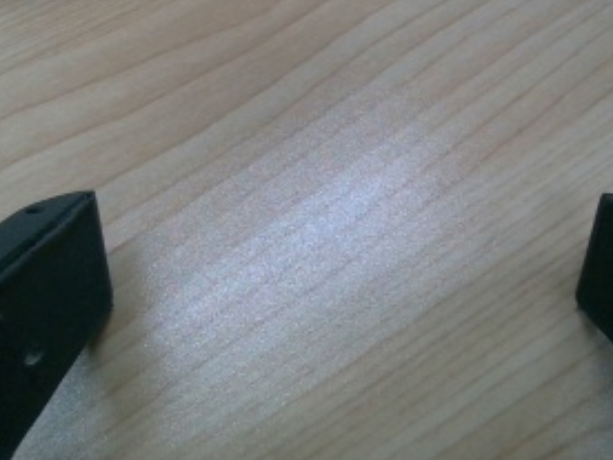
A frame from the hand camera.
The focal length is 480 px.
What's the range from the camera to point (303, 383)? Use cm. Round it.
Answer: 9 centimetres
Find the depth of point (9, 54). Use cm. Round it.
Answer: 12 centimetres
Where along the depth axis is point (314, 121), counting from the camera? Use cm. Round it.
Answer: 11 centimetres
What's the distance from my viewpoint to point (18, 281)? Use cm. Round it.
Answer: 6 centimetres
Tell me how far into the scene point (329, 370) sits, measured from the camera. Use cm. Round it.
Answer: 9 centimetres
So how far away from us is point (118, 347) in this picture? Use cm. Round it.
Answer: 9 centimetres
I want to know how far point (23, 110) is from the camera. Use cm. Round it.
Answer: 11 centimetres
